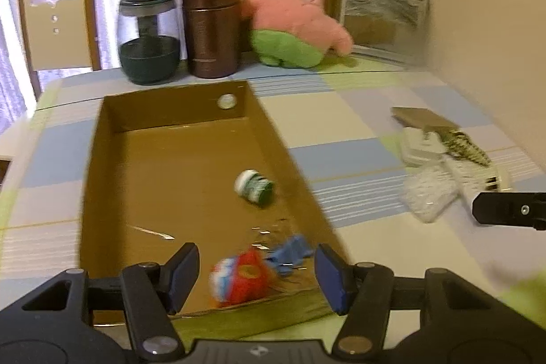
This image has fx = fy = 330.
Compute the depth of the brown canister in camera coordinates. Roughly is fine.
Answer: 55 centimetres.
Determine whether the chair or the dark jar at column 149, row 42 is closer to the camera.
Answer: The dark jar.
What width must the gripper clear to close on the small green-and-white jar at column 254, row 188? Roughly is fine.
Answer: 3 centimetres.
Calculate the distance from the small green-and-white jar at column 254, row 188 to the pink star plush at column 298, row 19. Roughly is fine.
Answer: 37 centimetres.
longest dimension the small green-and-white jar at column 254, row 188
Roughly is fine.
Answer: 5 centimetres.
